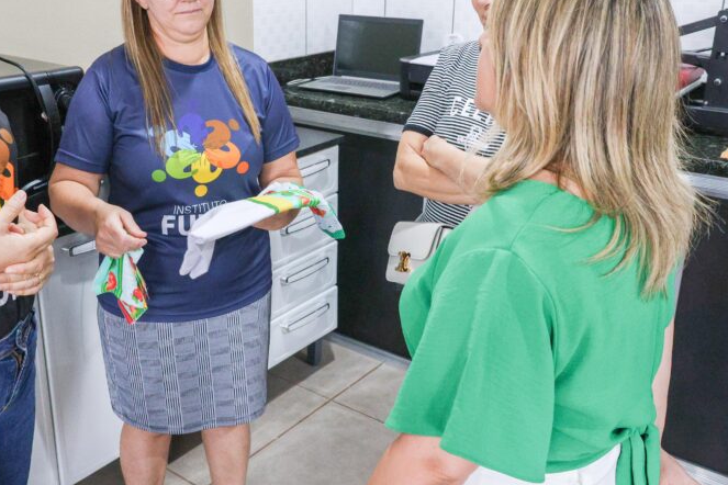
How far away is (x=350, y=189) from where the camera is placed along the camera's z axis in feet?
8.80

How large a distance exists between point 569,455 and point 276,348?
168 cm

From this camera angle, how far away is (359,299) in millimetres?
2854

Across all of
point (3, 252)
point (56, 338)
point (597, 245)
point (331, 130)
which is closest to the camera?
point (597, 245)

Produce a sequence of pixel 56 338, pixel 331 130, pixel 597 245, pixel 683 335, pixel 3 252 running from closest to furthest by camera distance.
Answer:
pixel 597 245
pixel 3 252
pixel 56 338
pixel 683 335
pixel 331 130

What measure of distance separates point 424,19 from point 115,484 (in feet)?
6.55

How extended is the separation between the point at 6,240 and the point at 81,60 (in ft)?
4.48

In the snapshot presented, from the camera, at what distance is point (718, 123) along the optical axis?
7.44 ft

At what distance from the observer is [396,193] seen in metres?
2.59

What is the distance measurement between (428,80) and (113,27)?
3.77 ft

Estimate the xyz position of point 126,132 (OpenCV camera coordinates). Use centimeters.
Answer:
(-46, -22, 149)

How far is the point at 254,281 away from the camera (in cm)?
172

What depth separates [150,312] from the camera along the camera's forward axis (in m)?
1.61

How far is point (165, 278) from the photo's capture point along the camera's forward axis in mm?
1588

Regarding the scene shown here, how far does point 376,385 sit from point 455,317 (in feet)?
6.47

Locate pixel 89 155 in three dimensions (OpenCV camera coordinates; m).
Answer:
(-0.53, -0.17, 1.48)

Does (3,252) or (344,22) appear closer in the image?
(3,252)

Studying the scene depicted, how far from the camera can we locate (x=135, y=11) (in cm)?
150

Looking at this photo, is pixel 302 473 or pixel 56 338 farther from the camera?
pixel 302 473

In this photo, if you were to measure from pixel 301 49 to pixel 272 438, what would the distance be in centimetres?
150

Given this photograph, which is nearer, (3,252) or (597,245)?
(597,245)

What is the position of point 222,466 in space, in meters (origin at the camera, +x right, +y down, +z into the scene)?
(-0.34, 0.54, 1.87)

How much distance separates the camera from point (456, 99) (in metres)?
1.61
